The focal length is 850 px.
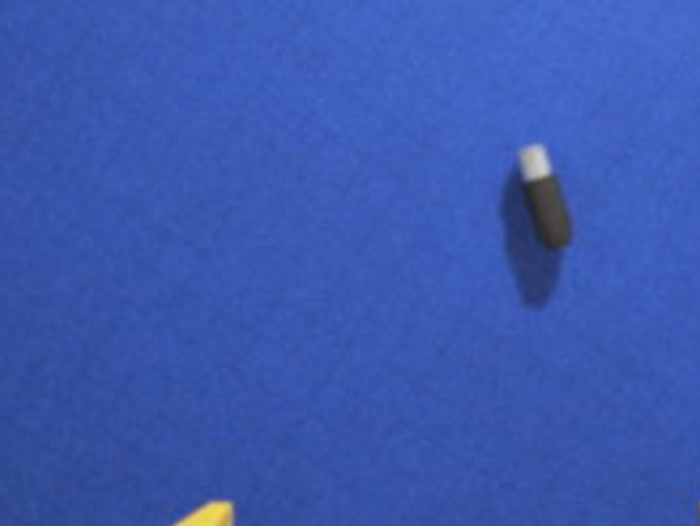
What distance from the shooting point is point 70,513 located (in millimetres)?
398

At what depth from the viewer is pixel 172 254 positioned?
0.368 metres

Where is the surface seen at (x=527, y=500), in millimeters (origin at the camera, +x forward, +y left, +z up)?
(373, -77, -100)

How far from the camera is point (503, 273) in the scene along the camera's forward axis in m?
0.353

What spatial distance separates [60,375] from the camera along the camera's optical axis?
38.5cm

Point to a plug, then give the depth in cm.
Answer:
[543,198], 32.9 cm

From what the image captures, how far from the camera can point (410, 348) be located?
1.196ft

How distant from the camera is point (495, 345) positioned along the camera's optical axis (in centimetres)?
36.0

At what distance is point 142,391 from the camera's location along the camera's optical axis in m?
0.383

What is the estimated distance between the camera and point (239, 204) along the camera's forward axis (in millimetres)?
360
